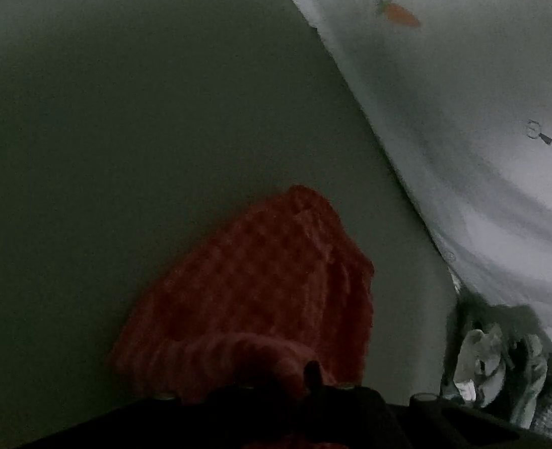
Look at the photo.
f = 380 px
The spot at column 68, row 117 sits 21.7 cm from the camera.
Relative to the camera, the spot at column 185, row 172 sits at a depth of 28.3 cm.
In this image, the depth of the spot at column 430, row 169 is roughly 57.2 cm.
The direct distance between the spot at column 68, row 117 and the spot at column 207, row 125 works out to 12.7 cm.
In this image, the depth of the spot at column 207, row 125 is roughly 31.4 cm.
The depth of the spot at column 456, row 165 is 54.6 cm.
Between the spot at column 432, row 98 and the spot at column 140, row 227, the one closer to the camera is the spot at column 140, row 227.
